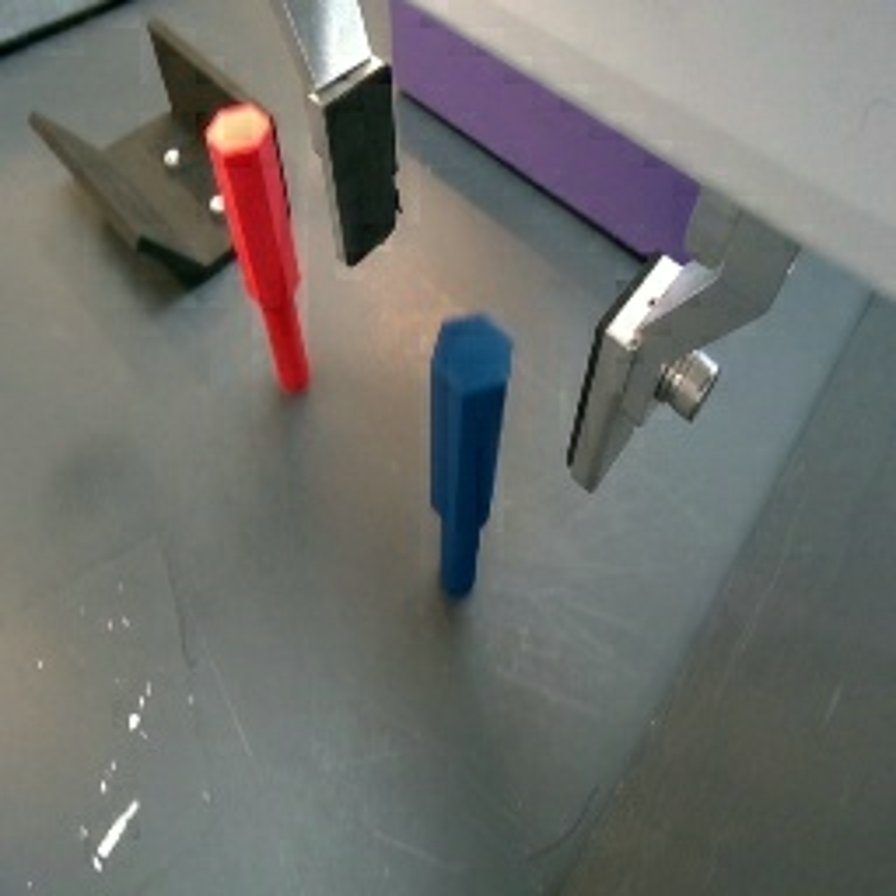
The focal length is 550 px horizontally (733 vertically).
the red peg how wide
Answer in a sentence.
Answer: The physical width of the red peg comes out to 2.0 cm.
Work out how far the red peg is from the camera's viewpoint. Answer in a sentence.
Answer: Relative to the camera, the red peg sits at a depth of 20.6 cm.
